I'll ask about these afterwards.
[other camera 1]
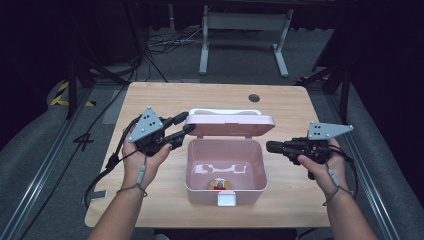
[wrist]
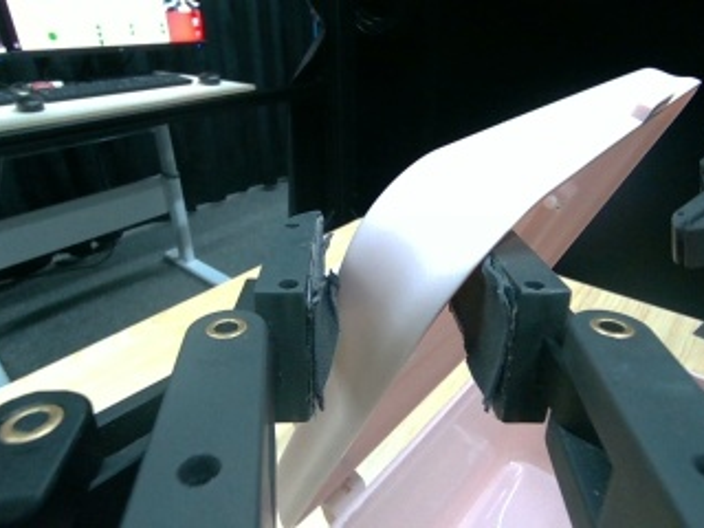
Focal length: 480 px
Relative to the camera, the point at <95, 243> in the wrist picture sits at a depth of 2.02 m.
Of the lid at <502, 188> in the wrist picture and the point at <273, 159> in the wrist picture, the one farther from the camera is the point at <273, 159> in the wrist picture.
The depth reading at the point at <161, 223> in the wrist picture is 2.33 m.
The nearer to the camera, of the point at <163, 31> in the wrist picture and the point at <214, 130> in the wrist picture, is the point at <163, 31> in the wrist picture.
